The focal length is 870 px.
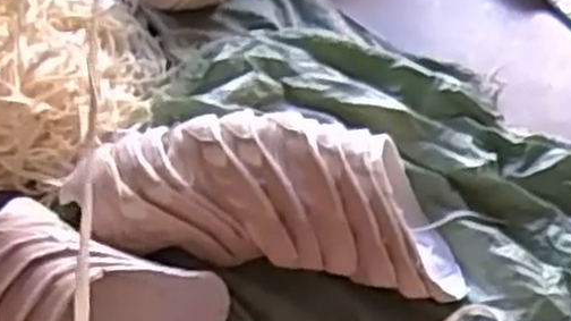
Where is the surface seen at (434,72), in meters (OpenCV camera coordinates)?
(0.213, -0.127, 1.229)

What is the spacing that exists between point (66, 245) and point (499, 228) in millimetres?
519

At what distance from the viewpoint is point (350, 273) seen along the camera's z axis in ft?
3.310

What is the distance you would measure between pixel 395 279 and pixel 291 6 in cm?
54.5

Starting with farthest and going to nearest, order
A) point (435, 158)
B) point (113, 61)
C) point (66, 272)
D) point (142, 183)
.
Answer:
point (113, 61) → point (435, 158) → point (142, 183) → point (66, 272)

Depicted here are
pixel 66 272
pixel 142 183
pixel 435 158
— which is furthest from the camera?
pixel 435 158

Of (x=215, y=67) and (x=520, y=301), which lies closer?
(x=520, y=301)

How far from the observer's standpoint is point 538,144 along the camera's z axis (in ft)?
3.758

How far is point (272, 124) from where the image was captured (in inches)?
40.51

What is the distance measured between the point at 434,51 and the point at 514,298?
1.599 ft

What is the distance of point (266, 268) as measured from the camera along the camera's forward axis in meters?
1.033

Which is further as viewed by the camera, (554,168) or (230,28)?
(230,28)

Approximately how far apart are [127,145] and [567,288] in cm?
54.6

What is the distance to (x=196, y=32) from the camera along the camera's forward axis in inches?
51.19

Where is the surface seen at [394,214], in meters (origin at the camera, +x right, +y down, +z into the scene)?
(0.124, 0.062, 0.979)

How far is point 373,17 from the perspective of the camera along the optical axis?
1414 mm

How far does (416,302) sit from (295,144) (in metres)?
0.233

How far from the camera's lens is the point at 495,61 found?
132.5 cm

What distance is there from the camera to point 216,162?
993mm

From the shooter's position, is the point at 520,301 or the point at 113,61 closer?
the point at 520,301

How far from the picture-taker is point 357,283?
1.017 metres

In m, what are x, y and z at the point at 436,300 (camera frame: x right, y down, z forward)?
(0.178, 0.164, 1.008)

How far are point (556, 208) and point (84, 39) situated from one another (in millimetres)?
688
